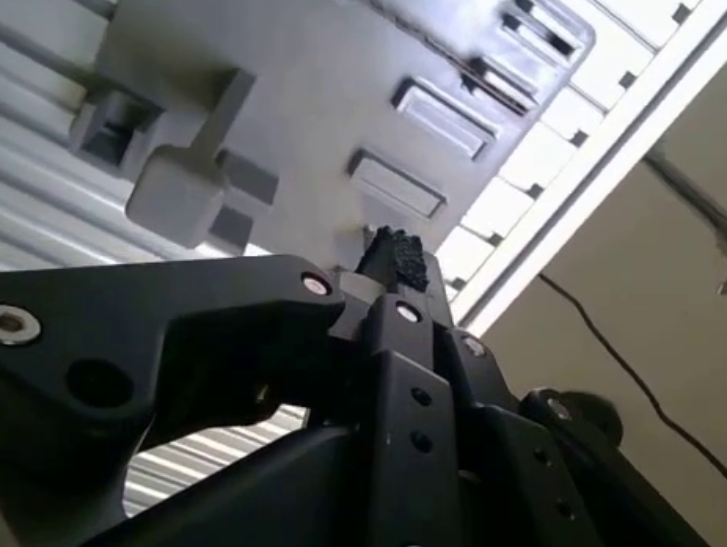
The spot at (211, 91) has a depth from the camera of 33.7 cm.
The direct distance between the spot at (49, 186) and the spot at (410, 146) works out to 21.3 cm.
Between the spot at (410, 146) and the spot at (41, 486), the more distant from the lens is the spot at (410, 146).
